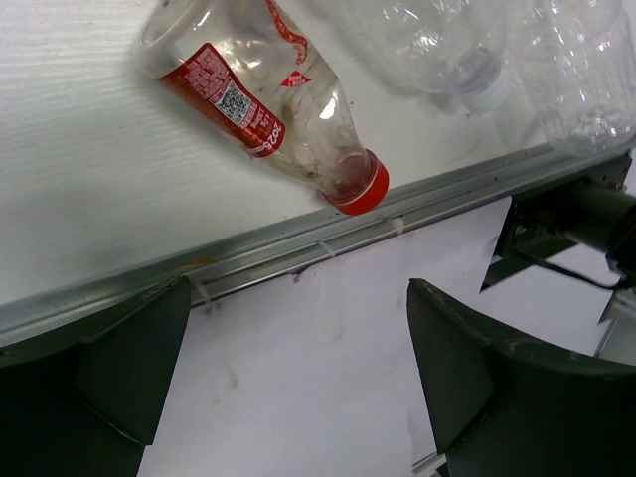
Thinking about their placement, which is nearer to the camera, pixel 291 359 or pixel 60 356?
pixel 60 356

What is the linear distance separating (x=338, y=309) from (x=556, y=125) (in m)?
0.220

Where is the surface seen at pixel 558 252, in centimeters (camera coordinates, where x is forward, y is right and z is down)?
(48.0, 30.9, 1.3)

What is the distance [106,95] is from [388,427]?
0.454m

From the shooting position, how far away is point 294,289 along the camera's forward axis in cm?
28.5

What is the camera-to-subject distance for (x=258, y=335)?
28.9cm

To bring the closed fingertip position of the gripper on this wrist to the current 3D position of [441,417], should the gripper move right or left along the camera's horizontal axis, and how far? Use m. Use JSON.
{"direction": "right", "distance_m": 0.042}

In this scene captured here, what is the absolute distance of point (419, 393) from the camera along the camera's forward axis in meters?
0.467

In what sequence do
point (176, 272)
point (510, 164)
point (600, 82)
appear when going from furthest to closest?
point (510, 164) > point (600, 82) > point (176, 272)

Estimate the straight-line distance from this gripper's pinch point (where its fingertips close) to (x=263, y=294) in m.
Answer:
0.128

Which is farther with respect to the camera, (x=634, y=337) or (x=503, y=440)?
(x=634, y=337)

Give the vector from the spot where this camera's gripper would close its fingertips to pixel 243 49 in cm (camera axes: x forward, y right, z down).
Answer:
(0.5, -2.1, -9.4)

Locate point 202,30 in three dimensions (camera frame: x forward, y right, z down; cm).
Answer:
(14.1, -3.9, -7.7)

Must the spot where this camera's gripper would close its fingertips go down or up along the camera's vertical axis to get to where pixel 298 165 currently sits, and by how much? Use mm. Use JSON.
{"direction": "up", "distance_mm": 55}

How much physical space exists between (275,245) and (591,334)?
2.376ft

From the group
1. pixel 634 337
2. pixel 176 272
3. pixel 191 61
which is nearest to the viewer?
pixel 191 61

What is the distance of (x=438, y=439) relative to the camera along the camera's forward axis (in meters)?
0.112

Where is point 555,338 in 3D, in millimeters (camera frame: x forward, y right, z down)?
(625, 395, 155)

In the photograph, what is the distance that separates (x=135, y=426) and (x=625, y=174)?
0.564 meters

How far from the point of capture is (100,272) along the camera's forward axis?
214 millimetres

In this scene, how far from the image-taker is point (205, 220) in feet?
0.755

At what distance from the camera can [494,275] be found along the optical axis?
0.429 m

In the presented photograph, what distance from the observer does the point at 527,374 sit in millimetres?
65

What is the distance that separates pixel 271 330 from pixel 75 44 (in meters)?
0.210

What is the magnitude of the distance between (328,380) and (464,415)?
0.282 m

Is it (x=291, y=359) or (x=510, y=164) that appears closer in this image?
(x=291, y=359)

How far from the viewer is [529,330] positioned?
55.3 cm
